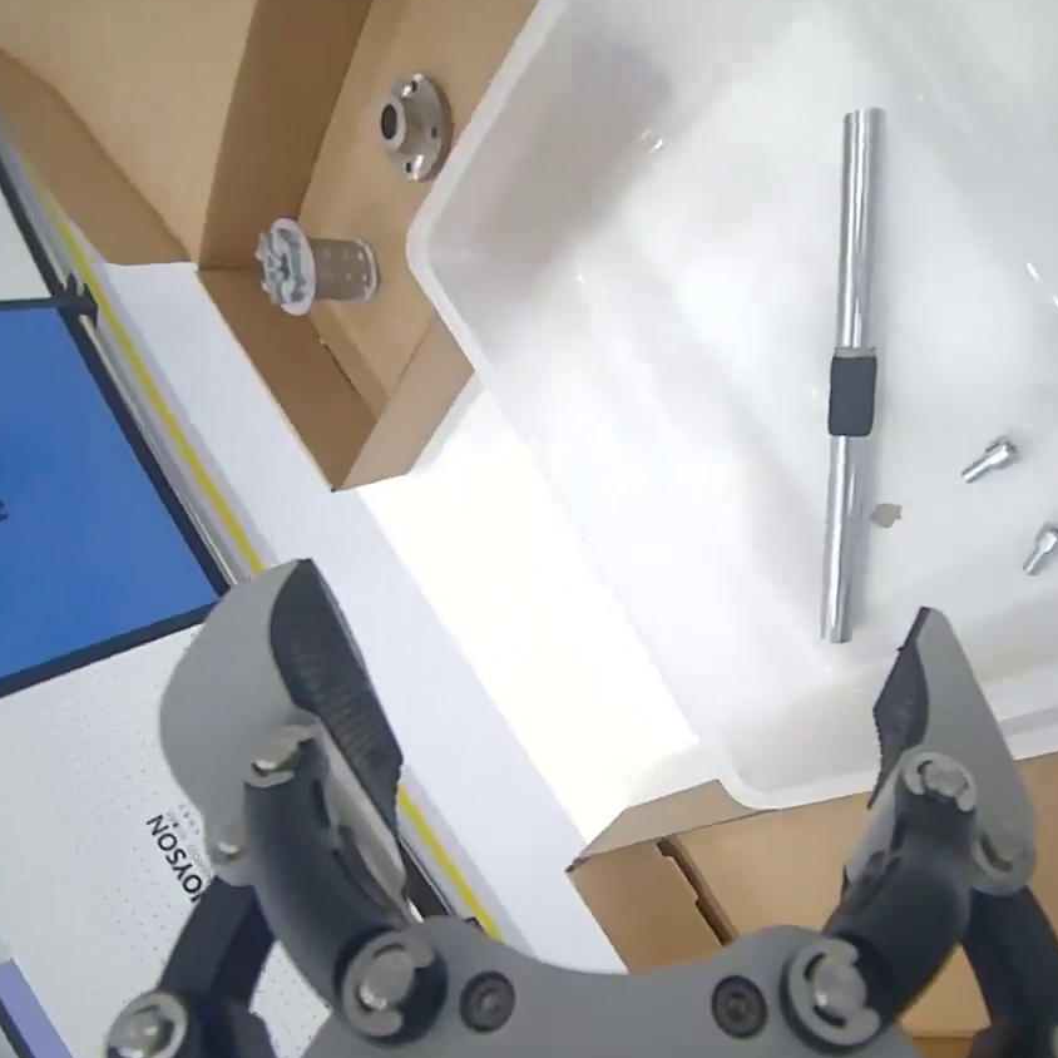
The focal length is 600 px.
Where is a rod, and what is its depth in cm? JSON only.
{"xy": [860, 237], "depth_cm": 23.2}
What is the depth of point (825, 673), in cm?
31.1
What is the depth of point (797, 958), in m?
0.060
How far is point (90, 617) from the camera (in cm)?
165.4
